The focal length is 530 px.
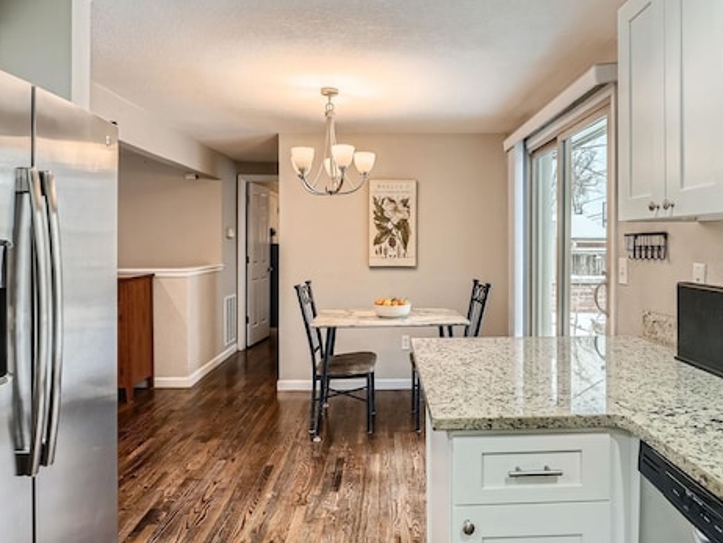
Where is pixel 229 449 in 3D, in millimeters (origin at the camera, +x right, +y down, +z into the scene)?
(-802, 1088, 3361)

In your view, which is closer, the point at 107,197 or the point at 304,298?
the point at 107,197

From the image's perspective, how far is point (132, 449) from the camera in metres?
3.41

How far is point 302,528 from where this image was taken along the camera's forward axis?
2.43 m

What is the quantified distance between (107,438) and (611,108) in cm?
257

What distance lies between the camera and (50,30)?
2.06 meters

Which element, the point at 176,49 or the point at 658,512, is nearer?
the point at 658,512

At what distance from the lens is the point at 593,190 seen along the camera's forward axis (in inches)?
116

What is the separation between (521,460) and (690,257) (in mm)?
1170

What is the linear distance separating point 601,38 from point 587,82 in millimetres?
205

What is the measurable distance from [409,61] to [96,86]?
76.7 inches

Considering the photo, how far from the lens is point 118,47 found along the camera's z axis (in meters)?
2.64

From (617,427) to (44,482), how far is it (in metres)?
1.53

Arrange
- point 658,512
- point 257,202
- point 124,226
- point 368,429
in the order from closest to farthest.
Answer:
point 658,512
point 368,429
point 124,226
point 257,202

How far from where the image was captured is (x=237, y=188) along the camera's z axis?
6.24 m

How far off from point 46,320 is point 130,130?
2.69m

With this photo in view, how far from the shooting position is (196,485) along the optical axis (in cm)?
288

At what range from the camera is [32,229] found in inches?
56.1

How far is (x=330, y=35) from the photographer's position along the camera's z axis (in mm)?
2420

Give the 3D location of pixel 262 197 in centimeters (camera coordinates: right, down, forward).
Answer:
(-128, -97, 697)

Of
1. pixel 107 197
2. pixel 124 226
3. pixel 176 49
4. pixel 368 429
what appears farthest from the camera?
pixel 124 226

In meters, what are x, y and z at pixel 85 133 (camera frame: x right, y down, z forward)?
(-0.88, -0.44, 1.73)

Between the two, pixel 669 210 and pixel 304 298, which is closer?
pixel 669 210
